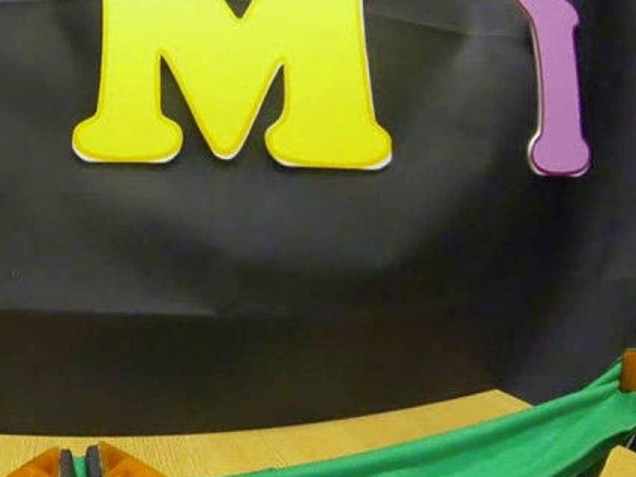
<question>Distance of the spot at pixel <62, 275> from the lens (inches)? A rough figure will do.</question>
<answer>17 inches</answer>
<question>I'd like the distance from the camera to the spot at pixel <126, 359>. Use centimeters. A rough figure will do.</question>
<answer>47 centimeters</answer>
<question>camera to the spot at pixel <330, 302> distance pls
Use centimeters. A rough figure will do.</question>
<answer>60 centimeters</answer>
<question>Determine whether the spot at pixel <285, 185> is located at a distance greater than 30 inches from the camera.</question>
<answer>No</answer>
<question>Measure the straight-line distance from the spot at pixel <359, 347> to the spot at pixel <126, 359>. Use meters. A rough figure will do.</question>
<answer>0.31 meters</answer>
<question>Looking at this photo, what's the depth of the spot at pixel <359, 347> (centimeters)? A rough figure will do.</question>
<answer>65 centimeters</answer>
